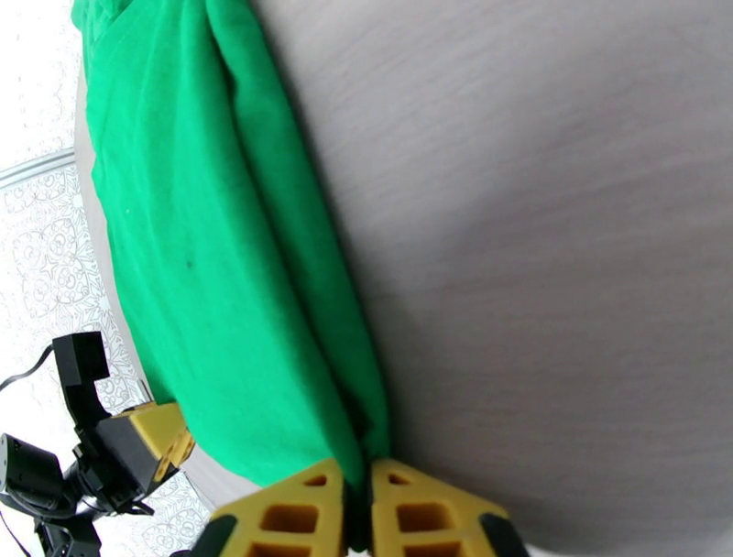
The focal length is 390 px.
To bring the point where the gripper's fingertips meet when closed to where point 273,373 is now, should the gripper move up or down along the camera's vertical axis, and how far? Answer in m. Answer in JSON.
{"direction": "up", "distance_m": 0.026}

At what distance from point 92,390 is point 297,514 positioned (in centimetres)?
27.6

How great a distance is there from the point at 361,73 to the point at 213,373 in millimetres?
117

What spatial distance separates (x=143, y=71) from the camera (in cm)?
11.6

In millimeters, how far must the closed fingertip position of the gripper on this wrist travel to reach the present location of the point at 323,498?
24

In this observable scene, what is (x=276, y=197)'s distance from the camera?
0.260ft

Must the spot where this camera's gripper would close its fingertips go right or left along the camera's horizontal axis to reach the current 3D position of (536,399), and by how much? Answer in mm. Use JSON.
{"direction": "right", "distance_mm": 27}

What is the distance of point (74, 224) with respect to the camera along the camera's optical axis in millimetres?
612

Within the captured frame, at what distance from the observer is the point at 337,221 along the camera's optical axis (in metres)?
0.079

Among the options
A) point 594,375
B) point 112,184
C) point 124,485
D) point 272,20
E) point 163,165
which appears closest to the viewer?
point 594,375

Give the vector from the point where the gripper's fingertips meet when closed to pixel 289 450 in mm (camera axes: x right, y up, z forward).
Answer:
(-26, -4, 23)

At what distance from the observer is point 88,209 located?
49.1 centimetres

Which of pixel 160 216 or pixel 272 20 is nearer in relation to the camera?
pixel 272 20

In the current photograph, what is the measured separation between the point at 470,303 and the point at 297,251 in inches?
1.48

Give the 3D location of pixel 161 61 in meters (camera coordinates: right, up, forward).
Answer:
(-0.065, 0.071, 0.093)

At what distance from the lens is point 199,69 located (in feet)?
0.253

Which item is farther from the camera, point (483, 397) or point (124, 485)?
point (124, 485)

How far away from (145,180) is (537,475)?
0.494 ft

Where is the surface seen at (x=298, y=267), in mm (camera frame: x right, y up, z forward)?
(-14, 3, 81)

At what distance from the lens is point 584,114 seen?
0.039 meters

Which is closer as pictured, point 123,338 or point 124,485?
point 124,485

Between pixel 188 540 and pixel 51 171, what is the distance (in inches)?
34.49

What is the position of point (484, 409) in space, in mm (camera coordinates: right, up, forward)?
(23, -24, 68)

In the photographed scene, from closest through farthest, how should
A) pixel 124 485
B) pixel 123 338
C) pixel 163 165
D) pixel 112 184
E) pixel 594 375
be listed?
pixel 594 375, pixel 163 165, pixel 112 184, pixel 124 485, pixel 123 338

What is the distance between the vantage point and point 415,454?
8.9 cm

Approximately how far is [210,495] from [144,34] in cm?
58.1

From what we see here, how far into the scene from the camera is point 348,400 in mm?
83
